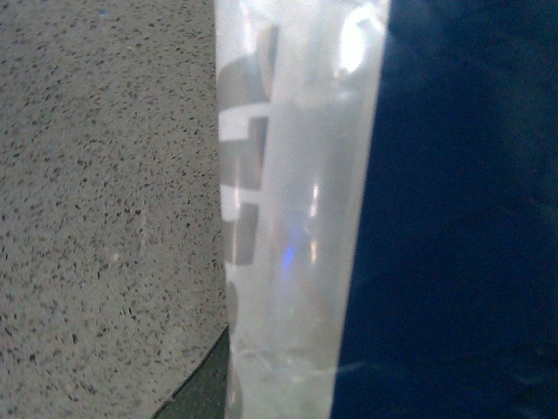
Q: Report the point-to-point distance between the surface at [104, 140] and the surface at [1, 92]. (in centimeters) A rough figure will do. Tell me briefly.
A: My estimate is 5 cm.
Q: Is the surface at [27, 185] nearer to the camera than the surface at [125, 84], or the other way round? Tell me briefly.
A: It's the surface at [27, 185].
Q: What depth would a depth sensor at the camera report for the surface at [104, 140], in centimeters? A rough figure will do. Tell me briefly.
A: Roughly 18 cm.
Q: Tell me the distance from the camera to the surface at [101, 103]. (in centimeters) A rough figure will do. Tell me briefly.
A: It's roughly 18 cm from the lens.
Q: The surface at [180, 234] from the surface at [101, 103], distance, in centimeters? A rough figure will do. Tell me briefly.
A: Somewhere around 8 cm.
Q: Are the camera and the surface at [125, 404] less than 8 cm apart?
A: No.
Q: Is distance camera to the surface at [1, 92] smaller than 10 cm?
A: No.
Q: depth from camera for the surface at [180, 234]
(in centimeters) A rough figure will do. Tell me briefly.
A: Maybe 19 cm.
